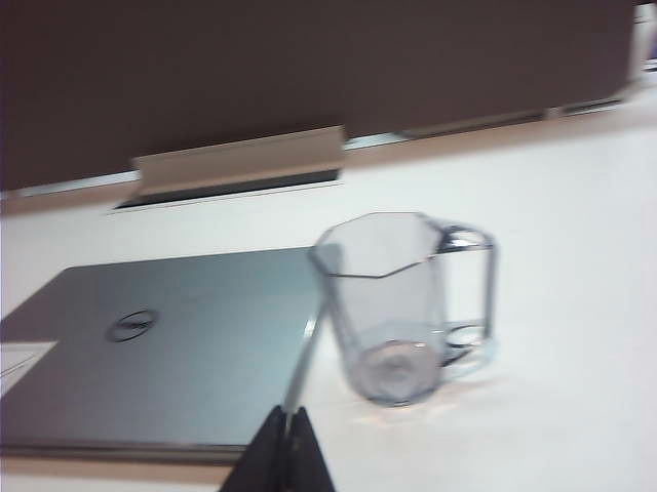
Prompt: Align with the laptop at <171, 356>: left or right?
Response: left

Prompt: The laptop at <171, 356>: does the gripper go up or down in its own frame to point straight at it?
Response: down

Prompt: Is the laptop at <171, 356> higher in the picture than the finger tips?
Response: yes

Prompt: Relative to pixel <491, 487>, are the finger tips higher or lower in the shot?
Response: higher

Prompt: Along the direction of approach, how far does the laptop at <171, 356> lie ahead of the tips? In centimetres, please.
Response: about 19.3cm

